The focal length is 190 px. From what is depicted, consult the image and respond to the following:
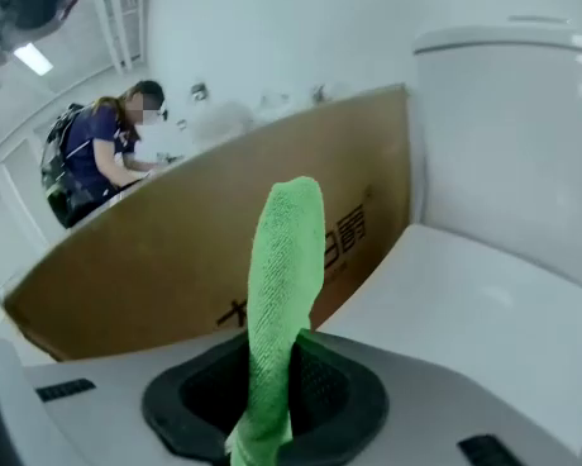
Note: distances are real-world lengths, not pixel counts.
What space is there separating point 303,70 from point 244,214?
618 millimetres

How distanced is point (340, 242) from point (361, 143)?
187mm

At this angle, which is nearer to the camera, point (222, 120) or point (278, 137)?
point (278, 137)

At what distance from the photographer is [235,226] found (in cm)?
22.9

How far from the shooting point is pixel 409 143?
0.44 m

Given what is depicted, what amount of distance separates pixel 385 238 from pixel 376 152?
222 mm

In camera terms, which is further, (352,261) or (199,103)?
(199,103)

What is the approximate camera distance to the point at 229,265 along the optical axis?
24.0 centimetres

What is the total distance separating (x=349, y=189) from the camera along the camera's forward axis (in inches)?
13.38

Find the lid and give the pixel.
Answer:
[476, 300]

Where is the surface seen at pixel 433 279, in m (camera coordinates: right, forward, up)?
(0.195, 0.227, -0.061)

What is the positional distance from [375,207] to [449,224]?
27.0 cm

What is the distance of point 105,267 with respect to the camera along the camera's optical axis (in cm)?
14.0

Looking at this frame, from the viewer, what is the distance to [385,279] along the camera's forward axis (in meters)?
0.26

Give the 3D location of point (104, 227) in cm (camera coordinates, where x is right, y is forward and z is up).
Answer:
(-17.3, 13.0, 0.7)

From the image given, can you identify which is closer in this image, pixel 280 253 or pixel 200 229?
pixel 280 253

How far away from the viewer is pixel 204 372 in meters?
0.06

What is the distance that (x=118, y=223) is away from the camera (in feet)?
0.46

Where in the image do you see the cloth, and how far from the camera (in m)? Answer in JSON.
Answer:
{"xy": [286, 275], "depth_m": 0.091}
